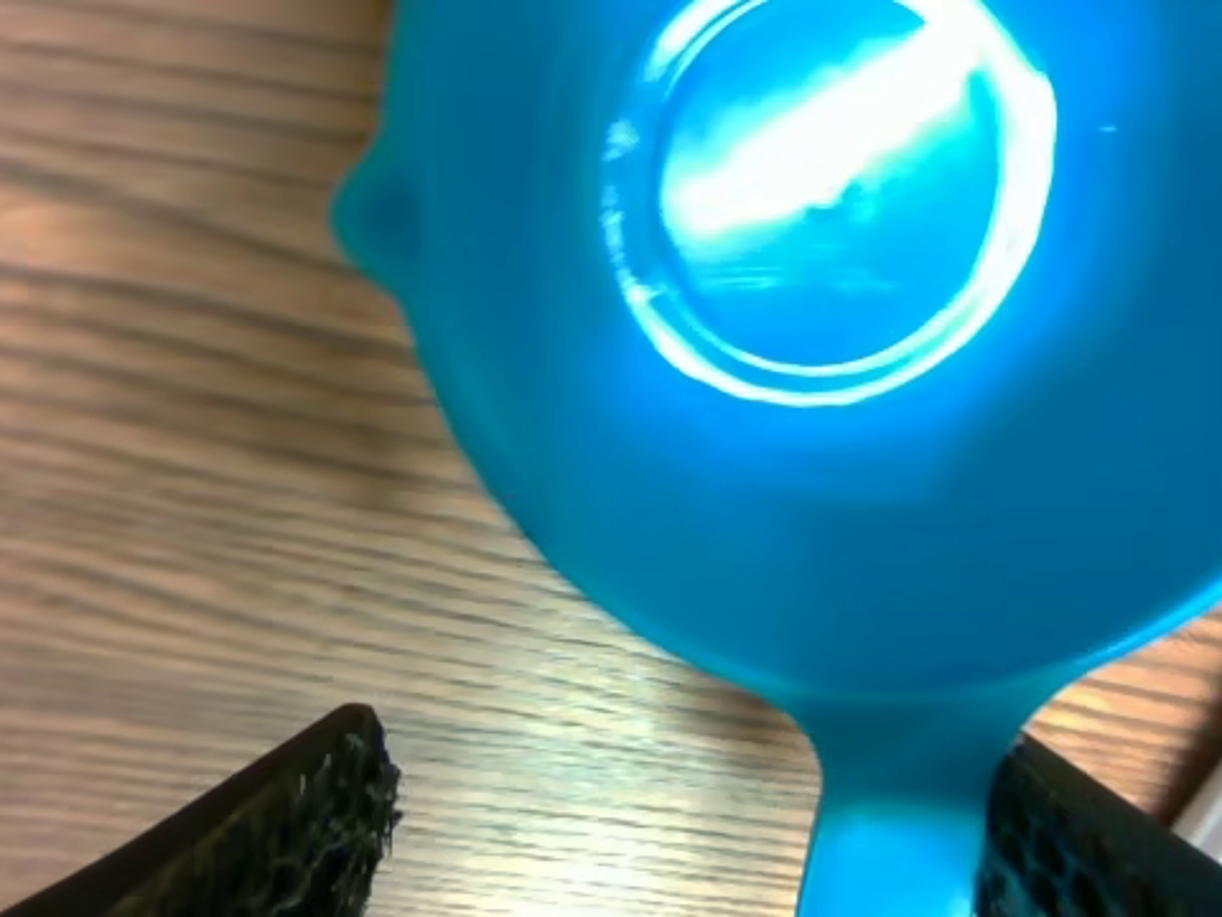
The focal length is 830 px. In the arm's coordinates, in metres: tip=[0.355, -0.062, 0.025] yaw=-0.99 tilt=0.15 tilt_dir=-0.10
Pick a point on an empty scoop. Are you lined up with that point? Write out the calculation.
Empty scoop: pixel (882, 559)
Where the gripper would land: (655, 613)
Error right in the picture ≈ 0.026 m
Error up in the picture ≈ 0.018 m
Picture right, in the arm's axes = (cos(yaw), sin(yaw)) = (cos(-0.99), sin(-0.99)) = (0.549, -0.836)
Picture up, in the arm's axes = (-sin(yaw), cos(yaw)) = (0.836, 0.549)
Move = error right × picture right + error up × picture up = 0.026 × (0.549, -0.836) + 0.018 × (0.836, 0.549) = (0.029, -0.012) m
Goal = tip + move = (0.355, -0.062) + (0.029, -0.012) = (0.384, -0.074) m
Distance to move = √(0.029² + (-0.012)²) = 0.031 m
Lined up (within 0.02 m)? 0.031 ≥ 0.02, so no
